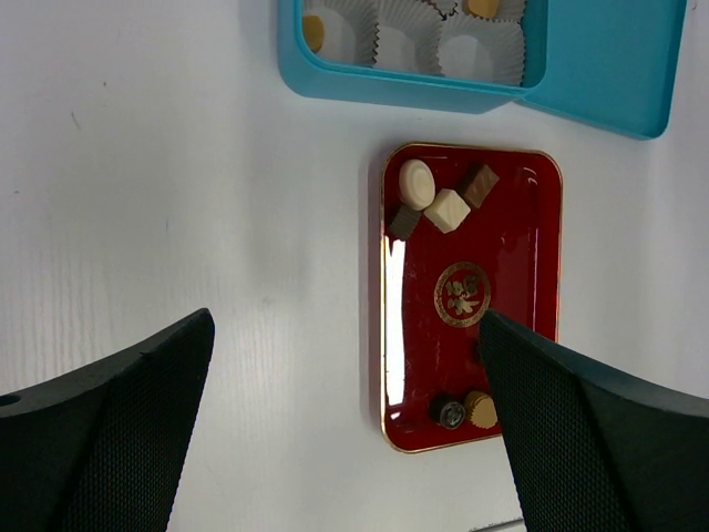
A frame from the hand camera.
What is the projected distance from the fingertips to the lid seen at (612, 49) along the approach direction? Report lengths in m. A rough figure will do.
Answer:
0.33m
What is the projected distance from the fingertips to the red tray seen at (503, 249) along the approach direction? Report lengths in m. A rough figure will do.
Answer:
0.17m
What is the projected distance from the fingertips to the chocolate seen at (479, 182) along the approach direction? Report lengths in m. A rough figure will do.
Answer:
0.19m
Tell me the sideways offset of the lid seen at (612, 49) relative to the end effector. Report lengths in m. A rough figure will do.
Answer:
right 0.24m
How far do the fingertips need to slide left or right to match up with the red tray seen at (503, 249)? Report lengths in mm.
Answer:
right 132mm
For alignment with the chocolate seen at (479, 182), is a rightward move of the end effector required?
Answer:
yes
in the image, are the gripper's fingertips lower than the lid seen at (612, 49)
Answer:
yes
